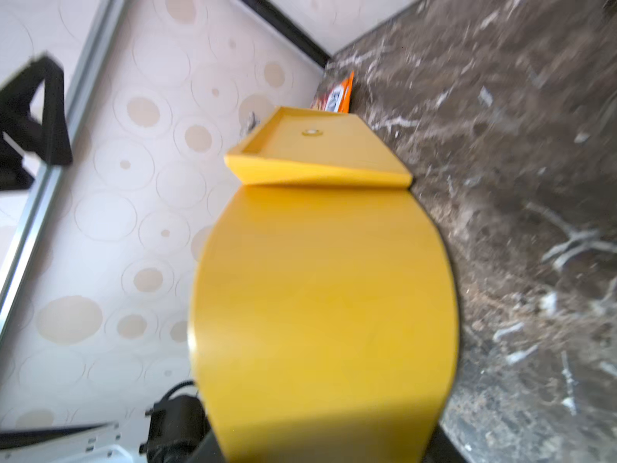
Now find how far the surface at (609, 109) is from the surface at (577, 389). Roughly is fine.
19 cm

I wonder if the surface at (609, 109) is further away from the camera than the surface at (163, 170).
no

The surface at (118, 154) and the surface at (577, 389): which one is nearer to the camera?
the surface at (577, 389)

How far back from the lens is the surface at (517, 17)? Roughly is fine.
26 cm

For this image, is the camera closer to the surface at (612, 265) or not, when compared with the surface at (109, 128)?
yes

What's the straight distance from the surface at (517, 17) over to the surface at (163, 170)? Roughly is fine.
66 cm

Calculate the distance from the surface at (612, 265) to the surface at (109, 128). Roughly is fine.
75 cm

